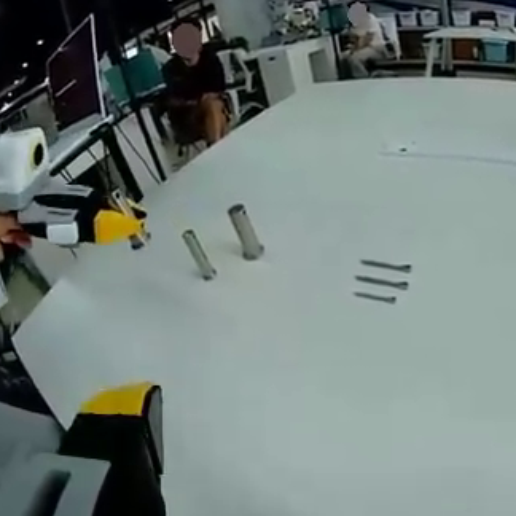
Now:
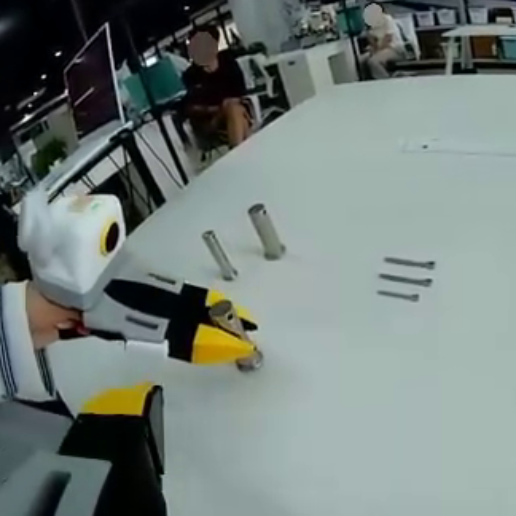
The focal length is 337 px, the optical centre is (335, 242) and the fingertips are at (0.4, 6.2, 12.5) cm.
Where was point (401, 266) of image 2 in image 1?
[377, 268]
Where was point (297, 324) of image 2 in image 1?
[277, 323]
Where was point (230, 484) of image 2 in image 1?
[218, 481]
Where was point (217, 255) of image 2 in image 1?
[196, 254]
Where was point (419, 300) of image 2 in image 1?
[396, 302]
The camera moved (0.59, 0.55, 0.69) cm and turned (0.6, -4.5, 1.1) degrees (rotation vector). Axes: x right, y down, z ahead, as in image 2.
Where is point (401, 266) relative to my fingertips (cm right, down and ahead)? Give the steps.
Match in image 1: (377, 268)
Lens distortion: small
Corrected for the turn = (377, 268) rotated by (-0.6, 4.5, -1.1) degrees = (405, 271)
Disparity in y = 271 - 266 = 5 px, too small to triangulate
Estimated depth ≈ 32.3 cm
Right of the camera = (x - centre x) · depth / focal length = (401 - 335) · 32.3 / 337 = 6.3 cm
Down from the camera = (y - centre y) · depth / focal length = (266 - 242) · 32.3 / 337 = 2.3 cm
Offset = (right, down, depth) - fingertips = (6.3, 2.3, 32.3) - (0.4, 6.2, 12.5) = (5.9, -3.9, 19.8) cm
Between the fingers? no
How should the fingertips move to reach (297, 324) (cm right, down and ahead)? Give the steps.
Match in image 1: (277, 323)
Lens distortion: small
Corrected for the turn = (277, 323) rotated by (-0.6, 4.5, -1.1) degrees = (305, 327)
Disparity in x = 305 - 297 = 8 px, too small to triangulate
Estimated depth ≈ 29.6 cm
Right of the camera ≈ -3.5 cm
Down from the camera ≈ 7.4 cm
Offset = (right, down, depth) - fingertips = (-3.5, 7.4, 29.6) - (0.4, 6.2, 12.5) = (-3.9, 1.2, 17.1) cm
Between the fingers? no
